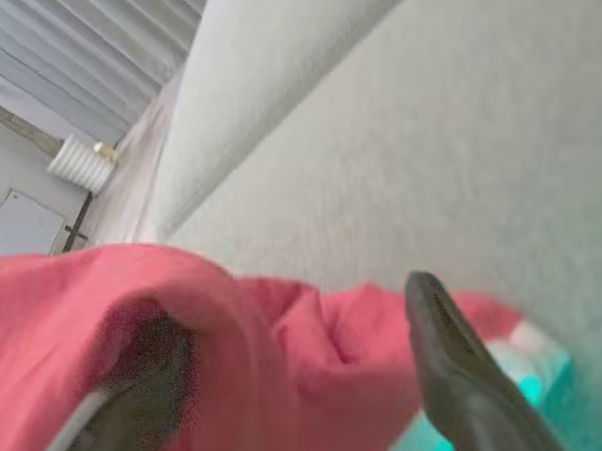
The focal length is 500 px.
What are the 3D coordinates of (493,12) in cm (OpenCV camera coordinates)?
(8.3, -9.2, 22.1)

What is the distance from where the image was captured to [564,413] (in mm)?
114

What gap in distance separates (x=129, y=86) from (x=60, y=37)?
0.581 metres

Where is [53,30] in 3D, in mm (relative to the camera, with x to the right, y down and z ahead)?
(-1811, -1424, 3700)

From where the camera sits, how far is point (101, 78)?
3.947 metres

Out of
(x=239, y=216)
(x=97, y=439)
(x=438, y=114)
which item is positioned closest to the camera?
(x=97, y=439)

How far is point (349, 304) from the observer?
0.161m

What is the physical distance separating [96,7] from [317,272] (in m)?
4.029

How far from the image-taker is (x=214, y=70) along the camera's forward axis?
2.319 ft

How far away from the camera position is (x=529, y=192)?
15.3cm

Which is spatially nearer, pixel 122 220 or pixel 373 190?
pixel 373 190

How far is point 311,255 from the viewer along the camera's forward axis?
0.224m

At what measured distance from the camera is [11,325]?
0.117 m

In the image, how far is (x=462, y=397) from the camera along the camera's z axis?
77 millimetres

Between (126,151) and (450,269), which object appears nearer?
(450,269)

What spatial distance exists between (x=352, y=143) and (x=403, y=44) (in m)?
0.068

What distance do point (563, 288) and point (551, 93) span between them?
0.072 metres

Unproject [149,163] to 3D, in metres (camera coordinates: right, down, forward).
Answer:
(-0.841, -0.347, 2.806)

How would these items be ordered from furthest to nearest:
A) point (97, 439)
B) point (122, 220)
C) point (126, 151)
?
point (126, 151) > point (122, 220) > point (97, 439)

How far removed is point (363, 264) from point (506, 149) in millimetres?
65

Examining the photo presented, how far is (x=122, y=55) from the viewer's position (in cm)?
384.3

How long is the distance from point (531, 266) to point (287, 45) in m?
0.478

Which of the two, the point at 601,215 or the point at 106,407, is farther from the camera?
the point at 601,215
